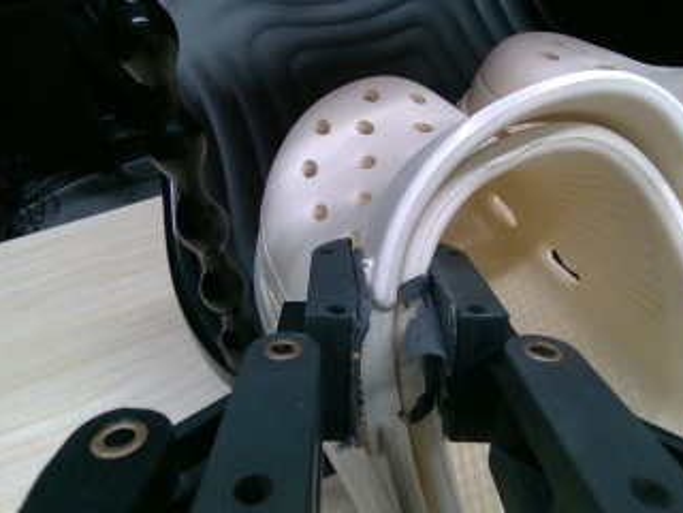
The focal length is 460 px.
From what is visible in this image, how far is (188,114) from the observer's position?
0.406 ft

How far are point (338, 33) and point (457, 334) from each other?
0.266m

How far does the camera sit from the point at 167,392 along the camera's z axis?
1.011ft

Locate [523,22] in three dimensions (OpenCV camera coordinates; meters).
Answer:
(0.128, -0.164, 0.321)

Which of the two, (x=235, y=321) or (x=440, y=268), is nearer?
(x=440, y=268)

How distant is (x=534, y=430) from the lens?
61mm

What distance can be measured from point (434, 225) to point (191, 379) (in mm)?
265

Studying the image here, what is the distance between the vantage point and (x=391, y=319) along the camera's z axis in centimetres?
9.0

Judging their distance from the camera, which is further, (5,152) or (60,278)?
(5,152)

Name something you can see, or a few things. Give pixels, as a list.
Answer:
- clog [534,246]

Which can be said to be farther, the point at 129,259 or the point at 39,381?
the point at 129,259

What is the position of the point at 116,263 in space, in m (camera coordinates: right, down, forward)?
(-0.200, 0.007, 0.412)

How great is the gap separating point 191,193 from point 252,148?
5.43 inches

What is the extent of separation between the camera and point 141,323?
14.00 inches

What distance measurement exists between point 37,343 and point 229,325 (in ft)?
0.848

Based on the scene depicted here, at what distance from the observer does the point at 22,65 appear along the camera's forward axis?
140.1 cm

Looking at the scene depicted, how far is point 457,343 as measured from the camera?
0.077m

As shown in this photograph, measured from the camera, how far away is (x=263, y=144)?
0.269 meters
